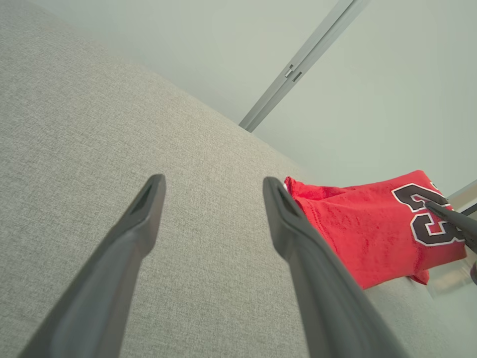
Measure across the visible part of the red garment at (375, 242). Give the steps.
Real size ~ 13.3 cm
Endpoints: (373, 183), (378, 283)
Apparent size = sqrt((378 - 373)**2 + (283 - 183)**2) = 100 px
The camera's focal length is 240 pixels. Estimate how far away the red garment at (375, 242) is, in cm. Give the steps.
Distance from the camera = focal length * real size / apparent size = 240 * 13.3 / 100 = 31.9 cm
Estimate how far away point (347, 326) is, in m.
0.054
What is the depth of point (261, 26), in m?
0.661
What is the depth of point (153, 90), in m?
0.383
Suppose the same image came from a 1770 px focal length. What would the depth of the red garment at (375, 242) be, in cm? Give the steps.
Distance from the camera = focal length * real size / apparent size = 1770 * 13.3 / 100 = 235.4 cm
